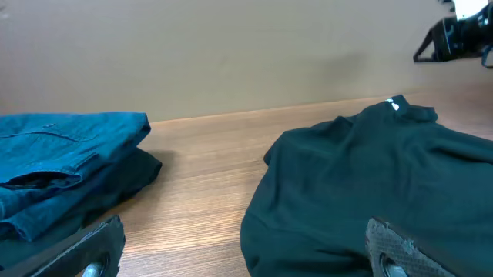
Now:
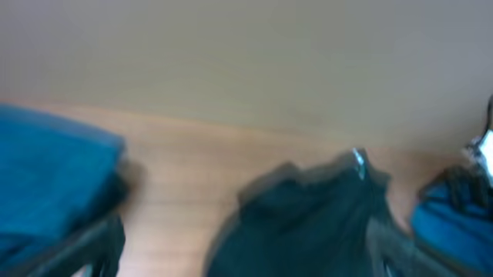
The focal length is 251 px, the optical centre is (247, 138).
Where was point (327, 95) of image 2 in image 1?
[338, 38]
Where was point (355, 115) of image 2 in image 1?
[376, 54]
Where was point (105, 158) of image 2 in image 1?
[129, 127]
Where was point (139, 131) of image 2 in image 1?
[164, 131]
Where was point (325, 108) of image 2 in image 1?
[341, 54]
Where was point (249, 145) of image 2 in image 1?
[277, 119]
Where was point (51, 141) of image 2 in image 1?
[77, 127]
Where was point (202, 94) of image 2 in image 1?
[215, 73]
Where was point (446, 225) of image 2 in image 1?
out of view
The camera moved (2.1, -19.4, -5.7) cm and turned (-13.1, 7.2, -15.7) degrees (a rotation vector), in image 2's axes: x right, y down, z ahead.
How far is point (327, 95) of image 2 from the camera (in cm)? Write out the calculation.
Match in image 1: (338, 38)
Lens distortion: small
Without the rotation = (338, 38) rotated by (13.1, -7.2, 15.7) degrees = (345, -1)
Parallax in y = -1 - 95 = -96 px
Pixels from centre = -1 - 138 = -139 px
Depth = (focal length * move down - pixels from centre * move ahead) / parallax = (251 * (-19.4) - (-139) * (-5.7)) / (-96) = (-4869.4 - 792.3) / (-96) = -5661.7 / (-96) = 59.0 cm
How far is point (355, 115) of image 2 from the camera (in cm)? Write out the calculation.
Match in image 1: (376, 54)
Lens distortion: small
Without the rotation = (376, 54) rotated by (13.1, -7.2, 15.7) degrees = (374, 29)
Parallax in y = 29 - 115 = -86 px
Pixels from centre = 29 - 138 = -109 px
Depth = (focal length * move down - pixels from centre * move ahead) / parallax = (251 * (-19.4) - (-109) * (-5.7)) / (-86) = (-4869.4 - 621.3) / (-86) = -5490.7 / (-86) = 63.8 cm
